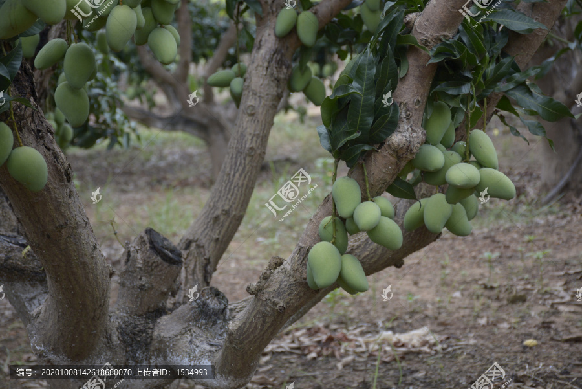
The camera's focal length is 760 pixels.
Prompt: the depth at the unripe mango near [324, 264]?
Response: approx. 1.71 metres

Prompt: What's the distance to the green leaf near [539, 103] from the camera position?
Response: approx. 2.01 metres

Prompt: Give an estimate of the distance between the unripe mango near [324, 264] and the green leaf near [539, 103].
Response: approx. 0.76 metres

Prompt: I'm wondering how far the spot at pixel [434, 13] is from the cluster of green mangoes near [454, 175].
Response: approx. 0.38 metres

Prompt: What's the camera depth reading for the cluster of green mangoes near [454, 175]?
Response: approx. 1.73 metres

Prompt: The spot at pixel [434, 13] and the spot at pixel [265, 69]: which one is nearer to the camera?
Response: the spot at pixel [434, 13]

